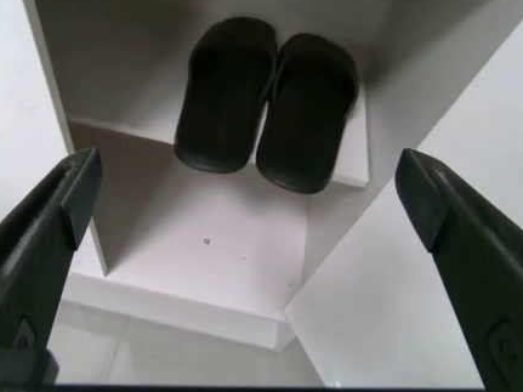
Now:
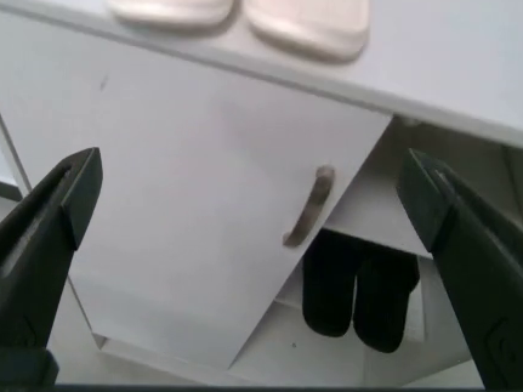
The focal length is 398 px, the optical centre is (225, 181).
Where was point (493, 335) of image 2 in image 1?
on the gripper
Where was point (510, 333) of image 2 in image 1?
on the gripper
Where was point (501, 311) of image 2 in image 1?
on the gripper
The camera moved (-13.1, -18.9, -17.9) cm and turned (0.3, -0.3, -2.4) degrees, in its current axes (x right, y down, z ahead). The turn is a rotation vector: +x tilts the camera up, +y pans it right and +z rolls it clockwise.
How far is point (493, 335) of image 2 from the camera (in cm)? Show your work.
In image 1: it moves with the camera, so can't triangulate
Estimated depth ≈ 8.2 cm
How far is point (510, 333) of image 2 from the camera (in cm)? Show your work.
In image 1: it moves with the camera, so can't triangulate
Estimated depth ≈ 7.6 cm
